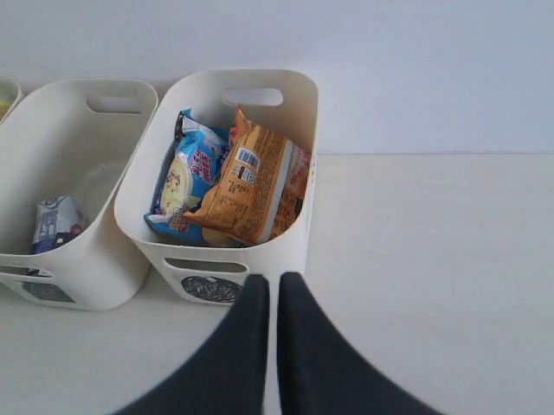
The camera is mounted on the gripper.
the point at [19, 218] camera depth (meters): 0.510
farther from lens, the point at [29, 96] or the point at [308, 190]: point at [29, 96]
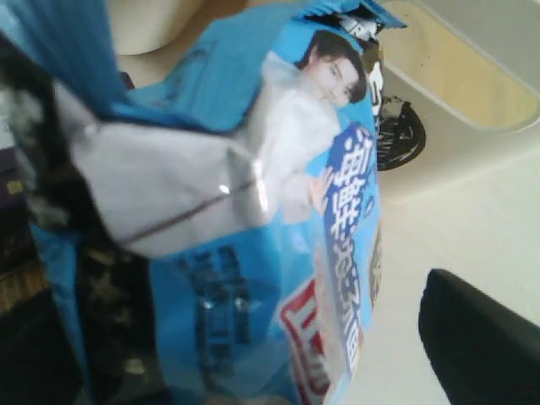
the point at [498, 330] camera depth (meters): 0.082
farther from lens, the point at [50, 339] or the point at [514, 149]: point at [514, 149]
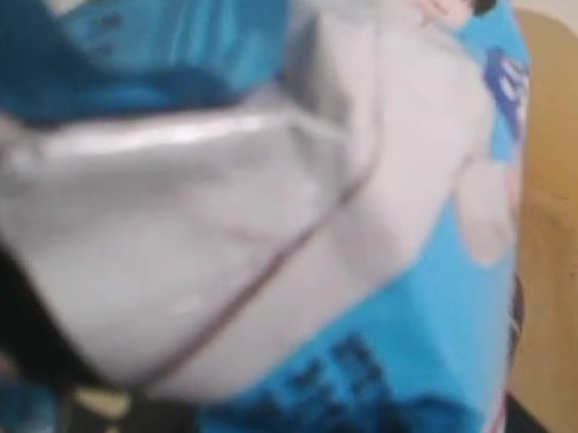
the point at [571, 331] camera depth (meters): 0.404
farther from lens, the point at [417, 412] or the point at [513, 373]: point at [513, 373]
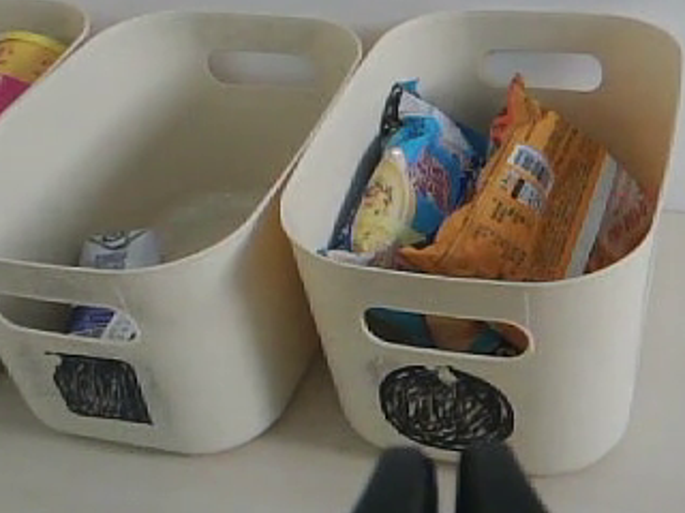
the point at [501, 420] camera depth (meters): 0.502
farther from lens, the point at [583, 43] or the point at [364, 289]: point at [583, 43]
